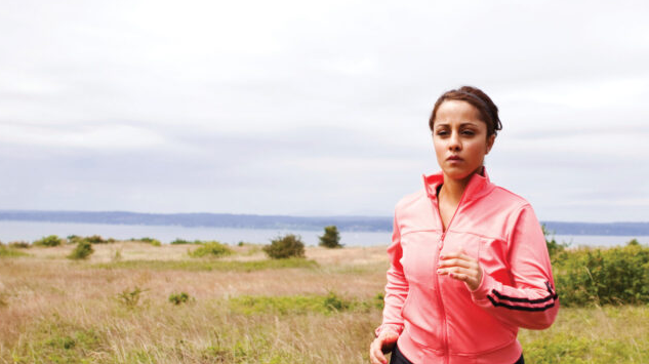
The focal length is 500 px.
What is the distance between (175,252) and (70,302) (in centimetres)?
2710

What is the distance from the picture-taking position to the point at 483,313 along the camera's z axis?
2.00m

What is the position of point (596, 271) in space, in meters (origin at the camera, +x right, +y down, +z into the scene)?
(6.18, 2.03, 11.54)

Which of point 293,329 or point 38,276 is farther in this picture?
point 38,276

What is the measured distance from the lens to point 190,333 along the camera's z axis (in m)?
7.46

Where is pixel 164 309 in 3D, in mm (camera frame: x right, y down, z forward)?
(-3196, 2539, 10138)

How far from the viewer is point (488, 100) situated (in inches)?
81.4

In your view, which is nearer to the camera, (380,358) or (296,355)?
(380,358)

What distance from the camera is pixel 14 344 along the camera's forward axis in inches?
279

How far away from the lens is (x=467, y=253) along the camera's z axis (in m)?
1.88

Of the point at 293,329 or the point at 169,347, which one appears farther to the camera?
the point at 293,329

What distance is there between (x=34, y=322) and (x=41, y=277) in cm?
1081

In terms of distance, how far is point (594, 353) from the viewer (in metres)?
6.49

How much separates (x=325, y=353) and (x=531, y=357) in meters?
2.62

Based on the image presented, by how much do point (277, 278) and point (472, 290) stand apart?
1793 cm

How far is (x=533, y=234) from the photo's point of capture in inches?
73.0

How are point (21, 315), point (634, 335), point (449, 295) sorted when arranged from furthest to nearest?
1. point (21, 315)
2. point (634, 335)
3. point (449, 295)

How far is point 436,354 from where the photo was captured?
2.11m

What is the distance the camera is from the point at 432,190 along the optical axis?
2.26 meters

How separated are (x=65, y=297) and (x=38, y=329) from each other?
454 centimetres

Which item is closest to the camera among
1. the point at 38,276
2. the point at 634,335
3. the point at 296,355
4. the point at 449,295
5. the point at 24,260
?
the point at 449,295

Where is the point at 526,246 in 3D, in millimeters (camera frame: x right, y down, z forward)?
(739, 236, 1851)

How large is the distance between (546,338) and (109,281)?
1446cm
